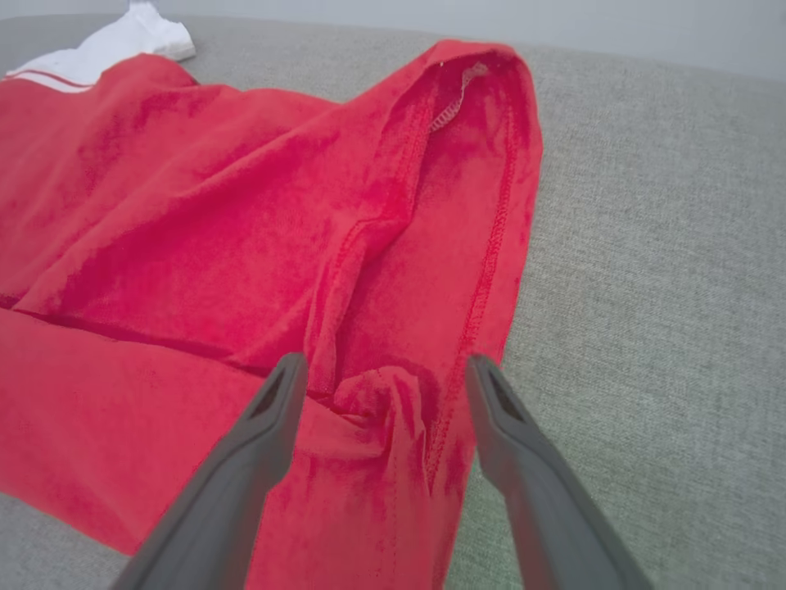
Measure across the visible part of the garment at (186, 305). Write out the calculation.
Actual size: about 22.9 cm
Edges: (123, 551), (242, 91)
Apparent size = sqrt((242 - 123)^2 + (551 - 91)^2) = 475 px
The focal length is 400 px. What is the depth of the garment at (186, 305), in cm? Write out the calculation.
Depth = focal length * actual size / apparent size = 400 * 22.9 / 475 = 19.3 cm
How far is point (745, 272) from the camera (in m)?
0.164
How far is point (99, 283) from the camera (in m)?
0.191
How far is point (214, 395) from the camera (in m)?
0.145
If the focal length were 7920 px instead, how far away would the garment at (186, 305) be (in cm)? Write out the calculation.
Depth = focal length * actual size / apparent size = 7920 * 22.9 / 475 = 381.8 cm
